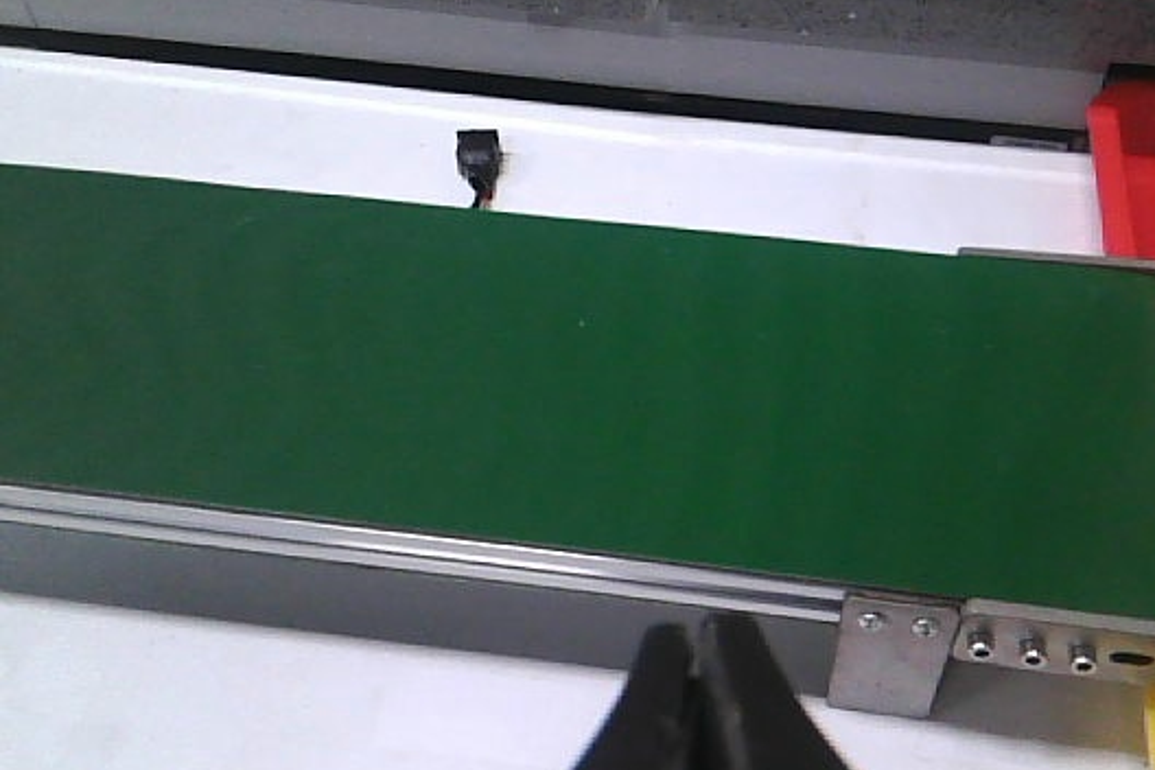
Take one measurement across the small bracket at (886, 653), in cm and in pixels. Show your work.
Real span ≈ 3.3 cm
Opposite edges: (837, 646), (945, 662)
Span in the image = √((945 - 837)² + (662 - 646)²) = 109 px
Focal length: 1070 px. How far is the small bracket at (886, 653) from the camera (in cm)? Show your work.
Distance = focal length × real span / span in the image = 1070 × 3.3 / 109 = 32.4 cm
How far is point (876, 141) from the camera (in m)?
0.56
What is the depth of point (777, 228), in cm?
51.8
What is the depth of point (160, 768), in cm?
35.1
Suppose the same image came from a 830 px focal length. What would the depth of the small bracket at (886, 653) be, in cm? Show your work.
Distance = focal length × real span / span in the image = 830 × 3.3 / 109 = 25.1 cm
